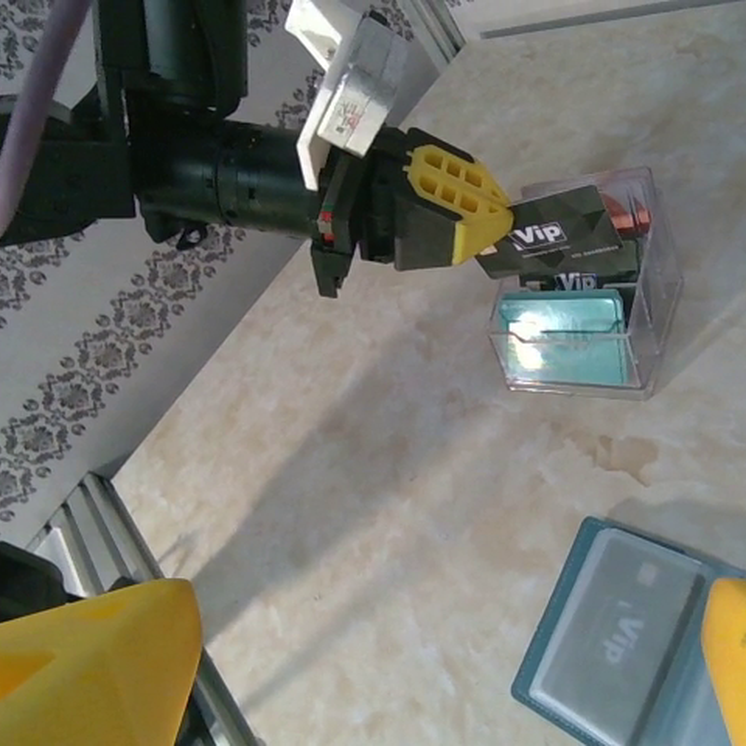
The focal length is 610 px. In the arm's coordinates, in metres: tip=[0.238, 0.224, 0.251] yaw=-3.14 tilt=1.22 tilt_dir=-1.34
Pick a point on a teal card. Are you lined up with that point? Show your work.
Teal card: pixel (569, 350)
Spot straight below the gripper: below the image
Error right in the image ≈ -0.037 m
Error up in the image ≈ 0.233 m
Image right, in the arm's axes = (cos(yaw), sin(yaw)) = (cos(-3.14), sin(-3.14)) = (-1.000, -0.002)
Image up, in the arm's axes = (-sin(yaw), cos(yaw)) = (0.002, -1.000)
Move = error right × image right + error up × image up = -0.037 × (-1.000, -0.002) + 0.233 × (0.002, -1.000) = (0.037, -0.233) m
New position = tip + move = (0.238, 0.224) + (0.037, -0.233) = (0.275, -0.009) m
Distance to move = √(0.037² + (-0.233)²) = 0.236 m
Lined up (within 0.02 m)? 0.236 ≥ 0.02, so no
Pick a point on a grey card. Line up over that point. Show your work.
Grey card: pixel (620, 645)
Spot straight below the gripper: below the image
Error right in the image ≈ -0.044 m
Error up in the image ≈ 0.059 m
Image right, in the arm's axes = (cos(yaw), sin(yaw)) = (cos(-3.14), sin(-3.14)) = (-1.000, -0.002)
Image up, in the arm's axes = (-sin(yaw), cos(yaw)) = (0.002, -1.000)
Move = error right × image right + error up × image up = -0.044 × (-1.000, -0.002) + 0.059 × (0.002, -1.000) = (0.044, -0.059) m
New position = tip + move = (0.238, 0.224) + (0.044, -0.059) = (0.282, 0.165) m
Distance to move = √(0.044² + (-0.059)²) = 0.074 m
Already lined up (within 0.02 m)? 0.074 ≥ 0.02, so no
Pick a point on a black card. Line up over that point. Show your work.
Black card: pixel (554, 233)
Spot straight below the gripper: below the image
Error right in the image ≈ -0.011 m
Error up in the image ≈ 0.245 m
Image right, in the arm's axes = (cos(yaw), sin(yaw)) = (cos(-3.14), sin(-3.14)) = (-1.000, -0.002)
Image up, in the arm's axes = (-sin(yaw), cos(yaw)) = (0.002, -1.000)
Move = error right × image right + error up × image up = -0.011 × (-1.000, -0.002) + 0.245 × (0.002, -1.000) = (0.011, -0.245) m
New position = tip + move = (0.238, 0.224) + (0.011, -0.245) = (0.249, -0.021) m
Distance to move = √(0.011² + (-0.245)²) = 0.245 m
Already lined up (within 0.02 m)? 0.245 ≥ 0.02, so no
